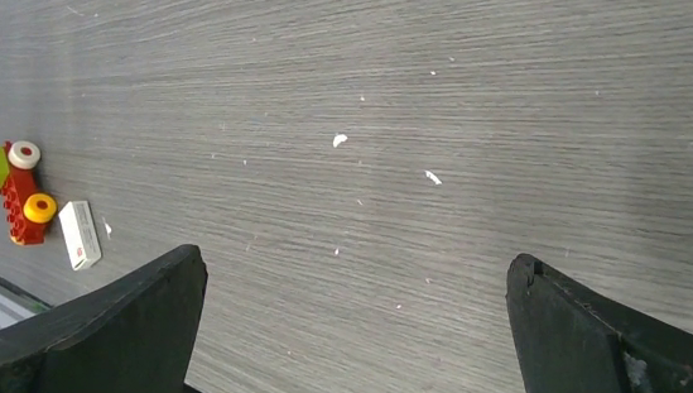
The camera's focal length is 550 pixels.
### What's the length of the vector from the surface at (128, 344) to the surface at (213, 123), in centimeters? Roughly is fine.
In the real scene, the surface at (128, 344) and the surface at (213, 123) are separated by 29 centimeters, point to point.

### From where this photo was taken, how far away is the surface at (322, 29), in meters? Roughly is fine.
The range from the camera to the surface at (322, 29) is 0.31 meters.

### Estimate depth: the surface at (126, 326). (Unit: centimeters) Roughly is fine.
The estimated depth of the surface at (126, 326) from the camera is 10 centimeters.

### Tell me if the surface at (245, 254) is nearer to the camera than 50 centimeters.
yes

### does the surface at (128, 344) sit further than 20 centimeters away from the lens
no

